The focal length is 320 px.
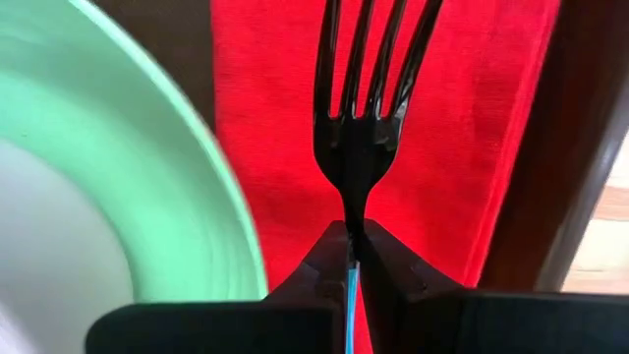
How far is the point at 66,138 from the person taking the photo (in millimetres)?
129

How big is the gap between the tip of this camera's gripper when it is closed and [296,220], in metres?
0.030

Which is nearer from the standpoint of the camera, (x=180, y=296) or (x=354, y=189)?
(x=354, y=189)

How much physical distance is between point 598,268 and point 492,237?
5.8cm

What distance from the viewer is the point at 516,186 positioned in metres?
0.122

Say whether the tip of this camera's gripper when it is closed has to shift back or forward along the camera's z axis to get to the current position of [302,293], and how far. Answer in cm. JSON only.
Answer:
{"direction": "back", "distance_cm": 5.0}

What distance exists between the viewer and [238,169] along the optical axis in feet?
0.416

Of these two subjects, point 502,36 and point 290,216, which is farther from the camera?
point 290,216

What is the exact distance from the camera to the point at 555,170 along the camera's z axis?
113 mm

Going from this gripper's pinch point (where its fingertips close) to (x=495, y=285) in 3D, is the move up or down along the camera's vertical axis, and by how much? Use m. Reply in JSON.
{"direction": "down", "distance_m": 0.027}

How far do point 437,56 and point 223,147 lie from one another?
8.4cm

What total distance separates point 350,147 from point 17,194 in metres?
0.148

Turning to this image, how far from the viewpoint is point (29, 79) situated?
122 millimetres

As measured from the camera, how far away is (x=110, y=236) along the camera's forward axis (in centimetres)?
14.1

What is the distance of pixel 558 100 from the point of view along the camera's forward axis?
10.9cm

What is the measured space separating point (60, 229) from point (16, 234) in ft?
0.076

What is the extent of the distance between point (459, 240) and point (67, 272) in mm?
177

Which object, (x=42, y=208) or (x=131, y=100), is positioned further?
(x=42, y=208)

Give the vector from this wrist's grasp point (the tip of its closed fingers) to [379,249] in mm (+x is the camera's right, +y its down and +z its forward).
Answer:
(4, -1, -30)

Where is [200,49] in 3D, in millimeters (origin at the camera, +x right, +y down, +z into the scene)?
(-44, -48, 117)

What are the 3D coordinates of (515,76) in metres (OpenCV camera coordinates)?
(0.064, -0.033, 0.103)

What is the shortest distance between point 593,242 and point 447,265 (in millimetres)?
70

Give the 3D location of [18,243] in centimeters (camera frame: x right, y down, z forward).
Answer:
(-14.0, 3.0, 14.6)

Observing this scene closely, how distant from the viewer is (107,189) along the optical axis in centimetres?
13.5

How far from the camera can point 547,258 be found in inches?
4.72
